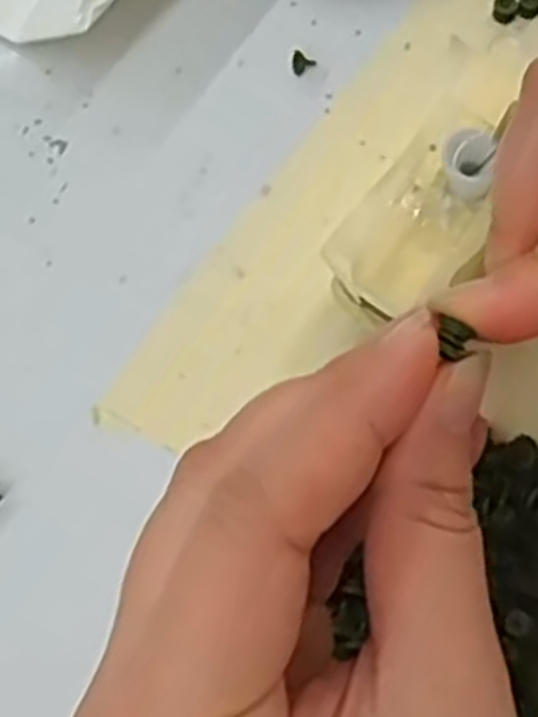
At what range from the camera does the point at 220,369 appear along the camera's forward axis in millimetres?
270

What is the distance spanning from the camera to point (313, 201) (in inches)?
10.89

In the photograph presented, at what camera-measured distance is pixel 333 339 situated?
0.263 meters

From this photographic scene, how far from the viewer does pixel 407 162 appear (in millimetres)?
243

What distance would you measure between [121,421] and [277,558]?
13.1 cm

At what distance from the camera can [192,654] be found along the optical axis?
146mm

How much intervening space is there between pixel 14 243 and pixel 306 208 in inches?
3.37

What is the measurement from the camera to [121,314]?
0.915 ft

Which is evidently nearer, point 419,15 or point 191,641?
point 191,641

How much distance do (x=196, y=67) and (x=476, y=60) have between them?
94mm

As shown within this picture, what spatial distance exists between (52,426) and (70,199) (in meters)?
0.067

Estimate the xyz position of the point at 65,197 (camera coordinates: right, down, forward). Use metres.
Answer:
(-0.060, -0.049, 0.291)

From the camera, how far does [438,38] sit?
0.925ft

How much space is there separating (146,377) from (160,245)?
0.125ft

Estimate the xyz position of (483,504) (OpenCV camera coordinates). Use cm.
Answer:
(5.3, 3.5, 23.8)

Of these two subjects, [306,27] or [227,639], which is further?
[306,27]

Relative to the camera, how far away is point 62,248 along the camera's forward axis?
287 mm

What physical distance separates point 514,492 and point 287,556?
0.353 ft

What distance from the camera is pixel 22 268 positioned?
0.287m

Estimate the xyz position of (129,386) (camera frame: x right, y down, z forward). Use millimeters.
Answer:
(-37, 6, 273)
